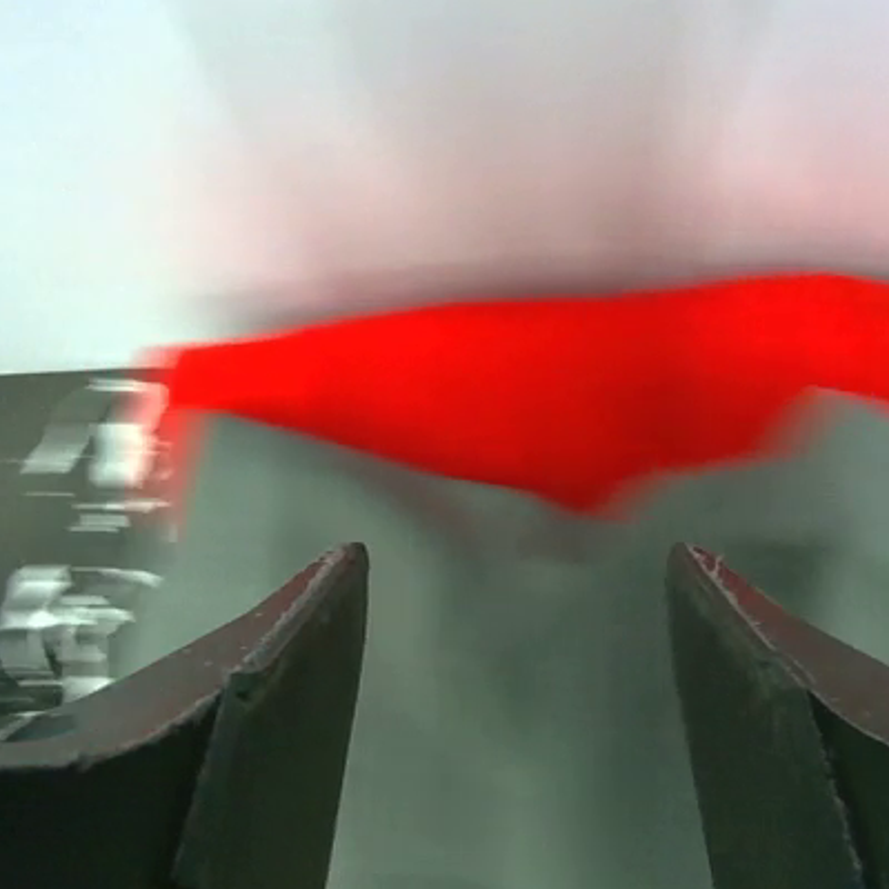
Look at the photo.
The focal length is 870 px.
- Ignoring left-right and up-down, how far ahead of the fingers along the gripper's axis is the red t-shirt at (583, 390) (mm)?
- 76 mm.
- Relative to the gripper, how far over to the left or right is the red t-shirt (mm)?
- From here, 17 mm right.
